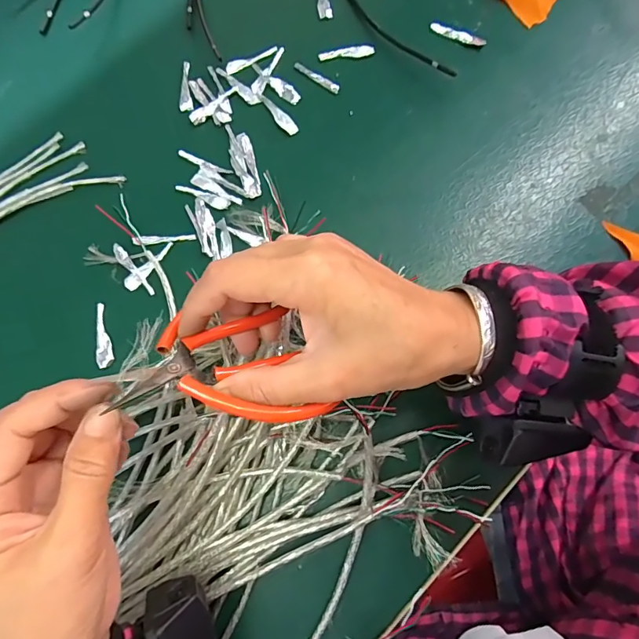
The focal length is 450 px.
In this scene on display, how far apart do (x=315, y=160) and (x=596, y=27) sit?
271mm

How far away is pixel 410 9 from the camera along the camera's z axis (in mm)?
382

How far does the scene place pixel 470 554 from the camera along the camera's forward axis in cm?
60.9

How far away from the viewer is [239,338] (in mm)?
240

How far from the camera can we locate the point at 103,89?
0.368m

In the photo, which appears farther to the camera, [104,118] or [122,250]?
[104,118]

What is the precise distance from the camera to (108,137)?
35.6 cm

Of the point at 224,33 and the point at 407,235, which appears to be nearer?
the point at 407,235

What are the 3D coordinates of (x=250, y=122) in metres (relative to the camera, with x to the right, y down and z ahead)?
(-0.055, -0.157, 0.357)

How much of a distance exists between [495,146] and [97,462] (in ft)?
1.123

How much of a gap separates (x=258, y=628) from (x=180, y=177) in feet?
1.033

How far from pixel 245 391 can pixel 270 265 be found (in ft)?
0.185

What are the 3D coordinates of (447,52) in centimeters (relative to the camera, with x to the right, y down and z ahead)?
(10.6, -22.1, 37.0)

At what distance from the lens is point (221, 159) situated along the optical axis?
34.9cm

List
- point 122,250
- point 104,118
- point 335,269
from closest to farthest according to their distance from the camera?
point 335,269, point 122,250, point 104,118

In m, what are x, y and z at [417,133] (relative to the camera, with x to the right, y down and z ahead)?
(0.077, -0.147, 0.353)

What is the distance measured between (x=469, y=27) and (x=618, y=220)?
0.202 m

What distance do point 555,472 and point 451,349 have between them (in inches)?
12.27

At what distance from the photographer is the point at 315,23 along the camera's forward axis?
1.246 feet

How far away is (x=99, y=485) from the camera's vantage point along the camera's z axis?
190mm

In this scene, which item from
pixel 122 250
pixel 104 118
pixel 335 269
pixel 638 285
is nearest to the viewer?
pixel 335 269

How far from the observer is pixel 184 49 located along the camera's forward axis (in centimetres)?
37.3

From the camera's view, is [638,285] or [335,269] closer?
[335,269]
